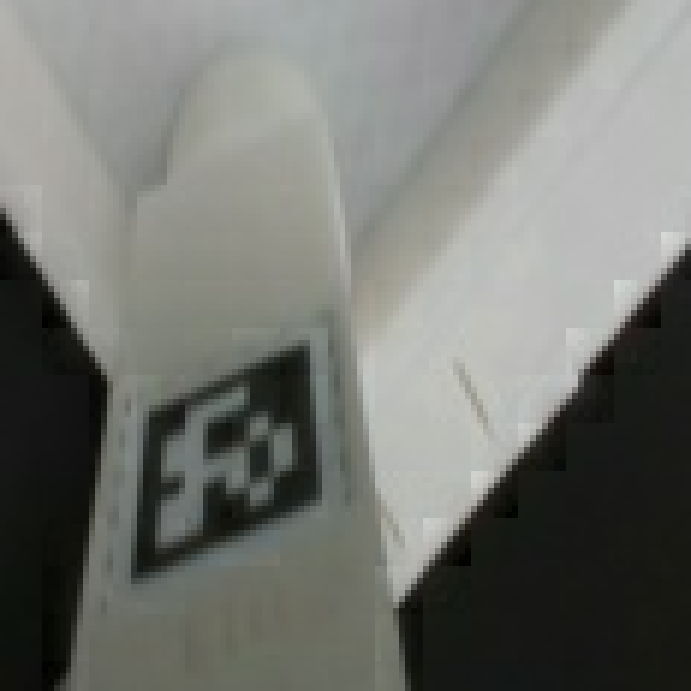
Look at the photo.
| camera-to-spot at (14, 402) distance | 7.5 inches |
| the spot at (330, 652) observed depth | 3.3 inches |
| camera proximity the spot at (98, 187) vs the spot at (134, 390) | The spot at (134, 390) |
| point-to-point distance the spot at (205, 533)–the spot at (330, 652) | 0.7 inches |
| the spot at (461, 378) vs the spot at (205, 533) nearer | The spot at (205, 533) |
| the spot at (122, 682) z-depth | 3.4 inches |
| range the spot at (98, 187) to the spot at (14, 402) | 1.5 inches |
